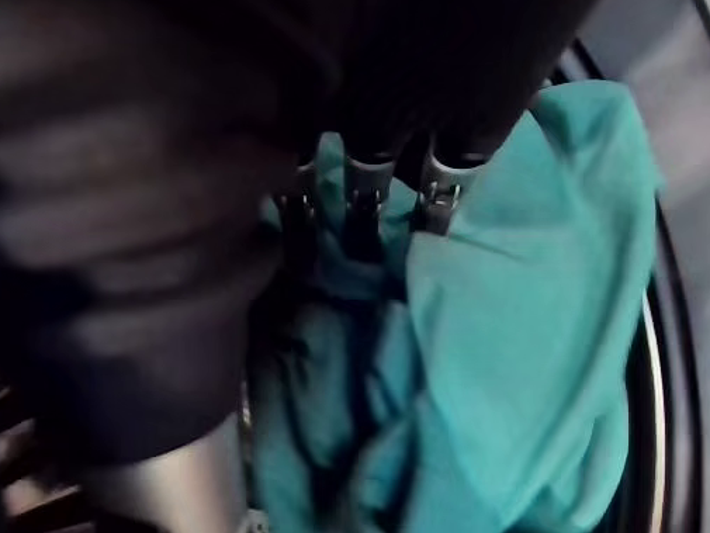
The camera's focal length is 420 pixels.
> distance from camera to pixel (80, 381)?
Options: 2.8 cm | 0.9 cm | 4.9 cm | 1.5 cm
4.9 cm
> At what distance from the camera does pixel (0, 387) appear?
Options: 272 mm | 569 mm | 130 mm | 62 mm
130 mm
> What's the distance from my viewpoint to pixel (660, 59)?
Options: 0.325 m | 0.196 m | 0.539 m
0.196 m
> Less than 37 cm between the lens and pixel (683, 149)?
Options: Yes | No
Yes
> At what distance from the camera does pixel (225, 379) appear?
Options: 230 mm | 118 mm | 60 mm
60 mm
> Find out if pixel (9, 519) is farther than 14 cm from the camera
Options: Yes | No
No
